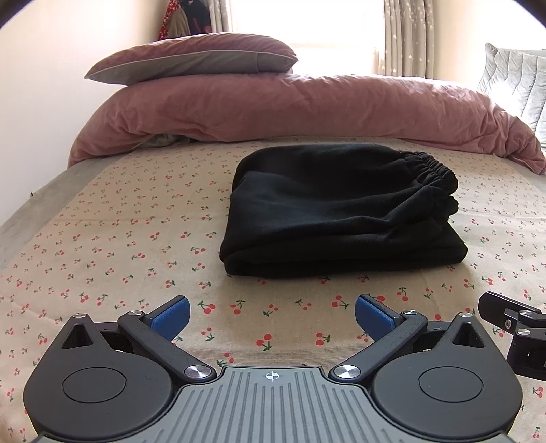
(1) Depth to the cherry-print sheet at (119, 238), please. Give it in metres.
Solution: about 0.316 m
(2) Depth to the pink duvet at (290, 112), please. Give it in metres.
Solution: about 0.557 m
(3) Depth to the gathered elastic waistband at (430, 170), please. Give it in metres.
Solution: about 0.268 m
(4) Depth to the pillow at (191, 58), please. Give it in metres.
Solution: about 0.570 m
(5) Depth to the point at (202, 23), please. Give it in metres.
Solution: about 1.653 m
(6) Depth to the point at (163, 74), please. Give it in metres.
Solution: about 0.623 m
